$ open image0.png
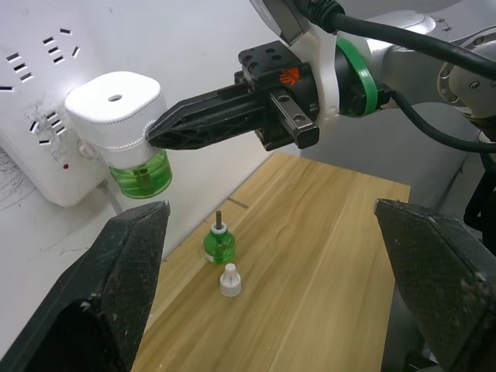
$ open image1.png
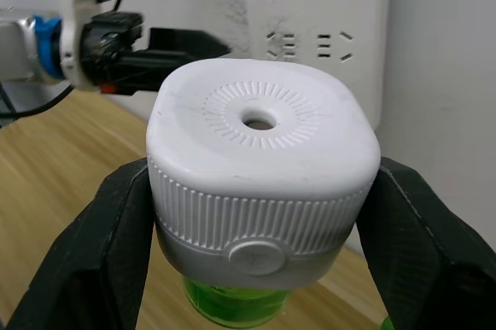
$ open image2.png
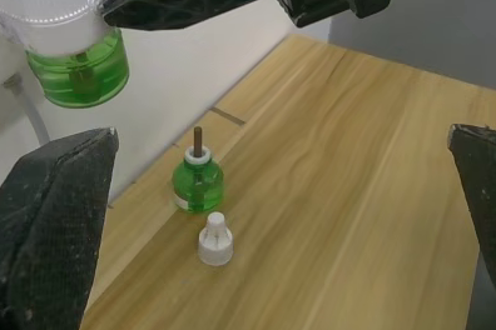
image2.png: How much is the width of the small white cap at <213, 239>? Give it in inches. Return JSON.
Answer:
{"estimate_in": 1.1}
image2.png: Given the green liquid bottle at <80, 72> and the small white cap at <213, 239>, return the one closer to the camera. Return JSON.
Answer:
{"estimate": "green liquid bottle"}
